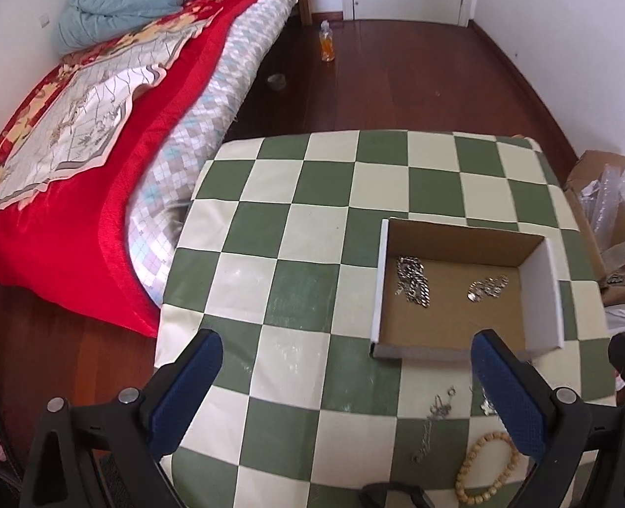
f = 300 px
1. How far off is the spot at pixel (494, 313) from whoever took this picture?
278mm
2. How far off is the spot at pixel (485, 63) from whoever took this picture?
1244mm
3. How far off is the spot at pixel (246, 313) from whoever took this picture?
323mm
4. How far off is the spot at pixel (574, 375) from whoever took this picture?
224mm
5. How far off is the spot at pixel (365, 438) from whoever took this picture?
246mm
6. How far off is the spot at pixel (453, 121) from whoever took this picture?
1028mm
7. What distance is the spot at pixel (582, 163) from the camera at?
542mm
